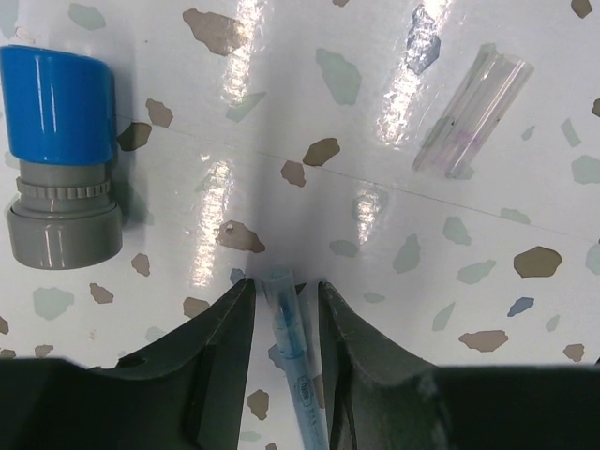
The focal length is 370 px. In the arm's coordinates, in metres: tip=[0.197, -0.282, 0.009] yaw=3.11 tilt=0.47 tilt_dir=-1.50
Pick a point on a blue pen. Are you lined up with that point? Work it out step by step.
Blue pen: pixel (277, 285)
Spot straight below the gripper: (285, 288)
Error right in the picture ≈ -0.003 m
Error up in the picture ≈ 0.002 m
Picture right, in the arm's axes = (cos(yaw), sin(yaw)) = (cos(3.11), sin(3.11)) = (-1.000, 0.032)
Picture up, in the arm's axes = (-sin(yaw), cos(yaw)) = (-0.032, -1.000)
Move = error right × picture right + error up × picture up = -0.003 × (-1.000, 0.032) + 0.002 × (-0.032, -1.000) = (0.003, -0.002) m
New position = tip + move = (0.197, -0.282) + (0.003, -0.002) = (0.200, -0.284) m
Length of the move = √(0.003² + (-0.002)²) = 0.004 m
Lined up (within 0.02 m)? 0.004 < 0.02, so yes
